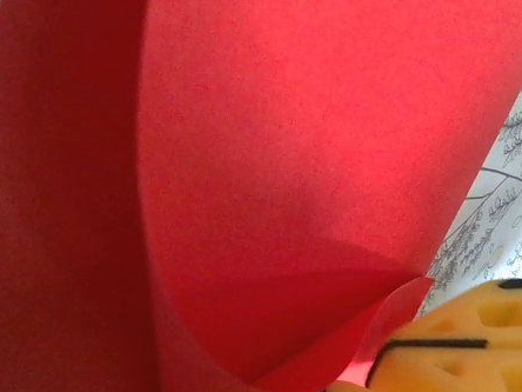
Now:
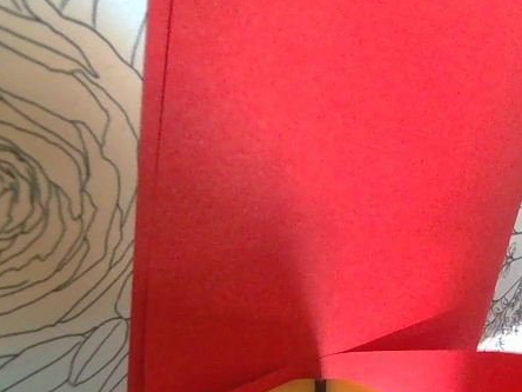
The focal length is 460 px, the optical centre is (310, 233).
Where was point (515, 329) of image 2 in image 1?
[444, 283]
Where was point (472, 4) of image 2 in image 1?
out of view
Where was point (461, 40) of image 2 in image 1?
out of view
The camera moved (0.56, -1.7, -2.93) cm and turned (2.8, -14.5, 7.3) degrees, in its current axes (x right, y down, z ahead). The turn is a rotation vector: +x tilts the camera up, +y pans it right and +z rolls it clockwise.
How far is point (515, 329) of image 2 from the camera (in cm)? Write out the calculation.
In image 1: (444, 283)
Lens distortion: small
Corrected for the turn = (444, 283) rotated by (-2.8, 14.5, -7.3) degrees = (592, 286)
Shift in x = 592 − 515 = 77 px
Pixels from centre = 592 − 310 = 282 px
Depth = (focal length × move right − pixels from centre × move ahead) / shift = (460 × 0.56 − 282 × (-2.93)) / 77 = (257.6 − (-826.26)) / 77 = 1083.86 / 77 = 14.1 cm
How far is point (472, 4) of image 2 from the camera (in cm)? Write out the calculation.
In image 1: out of view, so can't triangulate
Depth ≈ 8.5 cm
